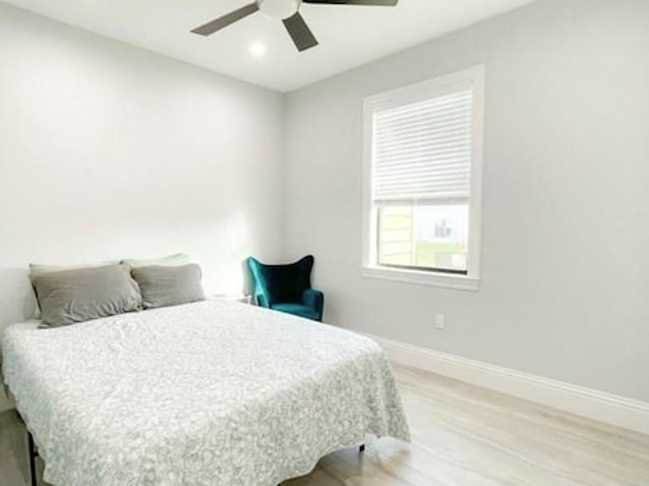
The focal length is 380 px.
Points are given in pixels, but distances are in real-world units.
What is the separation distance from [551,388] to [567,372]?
0.16 m

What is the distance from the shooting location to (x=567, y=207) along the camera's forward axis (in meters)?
2.78

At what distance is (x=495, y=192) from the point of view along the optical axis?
120 inches

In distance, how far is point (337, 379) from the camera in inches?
74.8

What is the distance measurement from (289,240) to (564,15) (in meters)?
3.06

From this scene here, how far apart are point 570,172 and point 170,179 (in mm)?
3118

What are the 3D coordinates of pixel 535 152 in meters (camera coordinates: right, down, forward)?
(1.44, -0.63, 2.88)

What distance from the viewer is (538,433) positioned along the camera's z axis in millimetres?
2521

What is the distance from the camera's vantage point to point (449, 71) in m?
3.23

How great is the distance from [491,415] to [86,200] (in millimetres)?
3341

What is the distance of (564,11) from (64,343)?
147 inches

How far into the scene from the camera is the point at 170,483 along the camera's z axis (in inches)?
47.1

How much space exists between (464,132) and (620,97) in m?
0.93

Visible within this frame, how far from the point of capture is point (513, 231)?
299 centimetres

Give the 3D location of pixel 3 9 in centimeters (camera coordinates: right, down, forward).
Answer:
(-222, -162, 240)

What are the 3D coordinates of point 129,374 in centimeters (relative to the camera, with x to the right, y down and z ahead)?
(-89, 60, 165)

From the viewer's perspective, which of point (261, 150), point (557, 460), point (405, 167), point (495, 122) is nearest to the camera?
point (557, 460)

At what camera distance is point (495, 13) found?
2.97 metres

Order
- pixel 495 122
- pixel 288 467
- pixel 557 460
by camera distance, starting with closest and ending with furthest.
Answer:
pixel 288 467 < pixel 557 460 < pixel 495 122

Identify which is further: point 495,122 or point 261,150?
point 261,150

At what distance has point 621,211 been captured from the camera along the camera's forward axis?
2617mm

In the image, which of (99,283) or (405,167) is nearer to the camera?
(99,283)
